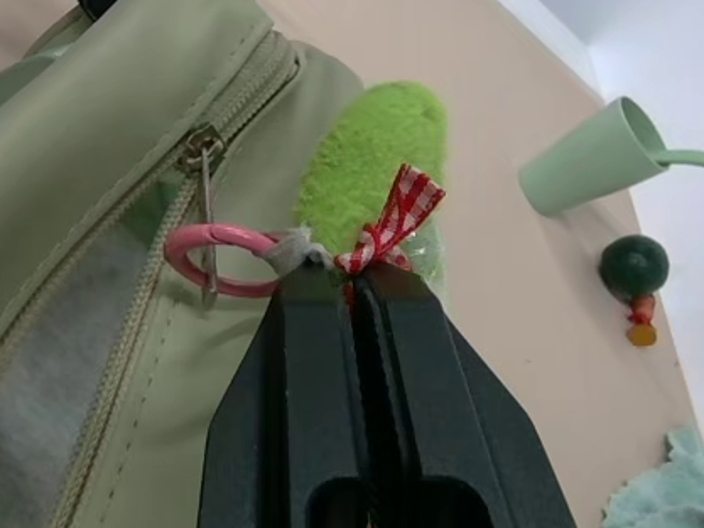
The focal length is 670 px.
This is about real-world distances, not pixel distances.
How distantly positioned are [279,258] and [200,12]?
0.05 metres

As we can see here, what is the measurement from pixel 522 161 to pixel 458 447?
0.59 meters

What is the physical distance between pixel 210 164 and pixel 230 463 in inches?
2.51

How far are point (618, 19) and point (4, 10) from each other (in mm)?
774

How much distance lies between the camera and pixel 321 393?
6.7cm

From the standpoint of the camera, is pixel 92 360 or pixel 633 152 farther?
pixel 633 152

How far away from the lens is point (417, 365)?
7.2cm

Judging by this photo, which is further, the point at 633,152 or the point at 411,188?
the point at 633,152

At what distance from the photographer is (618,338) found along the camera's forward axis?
596mm

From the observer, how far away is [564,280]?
1.878 feet

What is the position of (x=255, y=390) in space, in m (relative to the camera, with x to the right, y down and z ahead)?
(-0.010, 0.014, 0.072)

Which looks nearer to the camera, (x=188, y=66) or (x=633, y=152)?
(x=188, y=66)

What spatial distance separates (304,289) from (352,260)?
1.4 cm

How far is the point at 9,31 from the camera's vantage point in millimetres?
282

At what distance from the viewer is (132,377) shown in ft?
0.33

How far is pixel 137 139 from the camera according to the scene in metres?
0.10

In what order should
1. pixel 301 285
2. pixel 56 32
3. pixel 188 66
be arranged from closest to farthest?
pixel 301 285, pixel 188 66, pixel 56 32

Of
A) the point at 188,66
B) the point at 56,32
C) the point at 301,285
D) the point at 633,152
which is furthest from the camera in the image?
the point at 633,152

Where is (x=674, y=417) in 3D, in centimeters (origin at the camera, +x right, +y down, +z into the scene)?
(26.6, 12.7, 59.5)

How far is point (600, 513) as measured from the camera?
447 millimetres

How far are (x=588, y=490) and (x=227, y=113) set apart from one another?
15.94 inches

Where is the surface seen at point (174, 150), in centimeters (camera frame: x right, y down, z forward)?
(-3.0, -1.9, 11.1)

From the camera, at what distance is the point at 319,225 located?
0.10 meters
